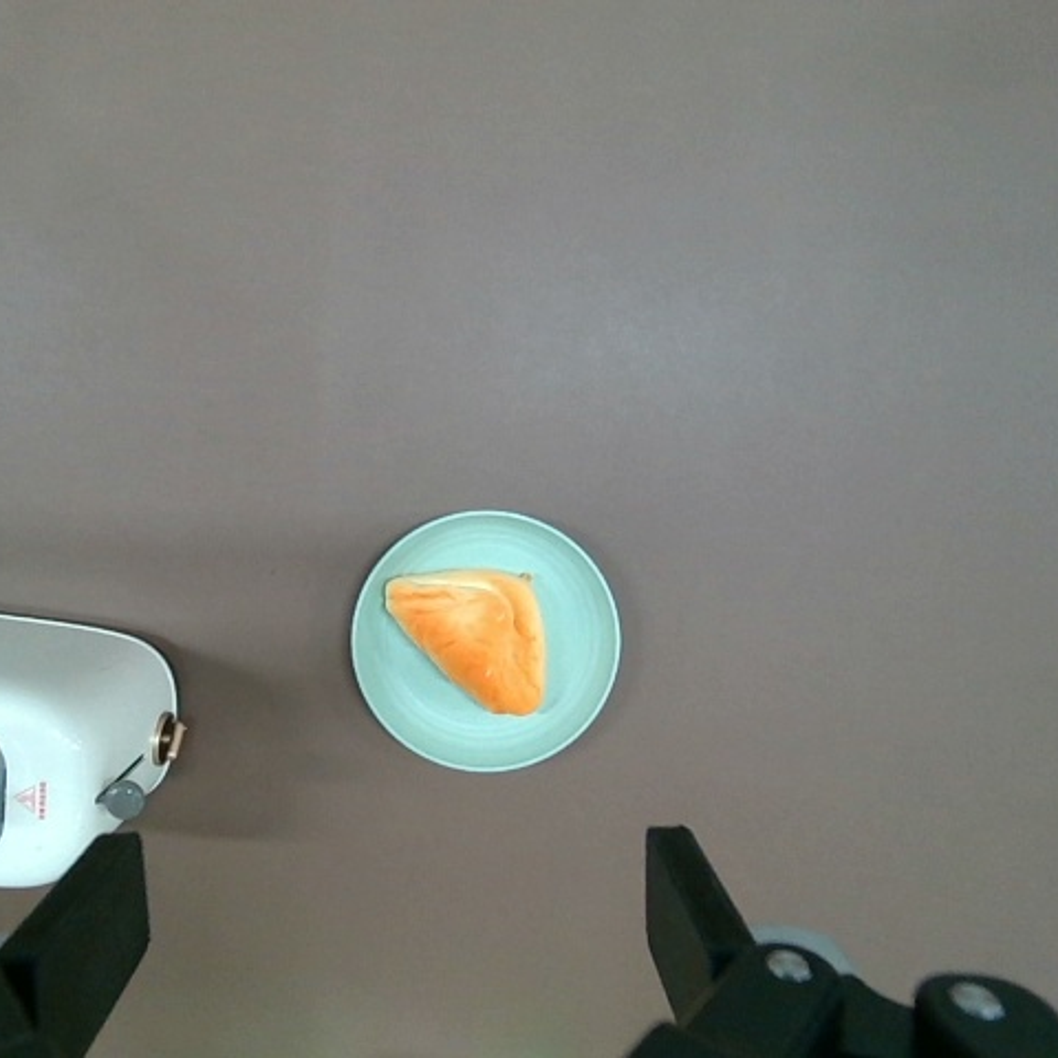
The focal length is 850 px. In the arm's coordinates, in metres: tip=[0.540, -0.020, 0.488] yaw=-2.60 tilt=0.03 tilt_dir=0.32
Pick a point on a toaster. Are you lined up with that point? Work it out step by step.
Toaster: pixel (73, 704)
Where the gripper would land: (465, 523)
Gap right in the picture ≈ -0.241 m
Gap up in the picture ≈ -0.093 m
Picture right, in the arm's axes = (cos(yaw), sin(yaw)) = (cos(-2.60), sin(-2.60)) = (-0.857, -0.516)
Picture up, in the arm's axes = (-sin(yaw), cos(yaw)) = (0.516, -0.857)
Move = gap right × picture right + gap up × picture up = -0.241 × (-0.857, -0.516) + (-0.093) × (0.516, -0.857) = (0.159, 0.204) m
New position = tip + move = (0.540, -0.020) + (0.159, 0.204) = (0.699, 0.184) m
Length of the move = √(0.159² + 0.204²) = 0.259 m
Lined up (within 0.02 m)? 0.259 ≥ 0.02, so no
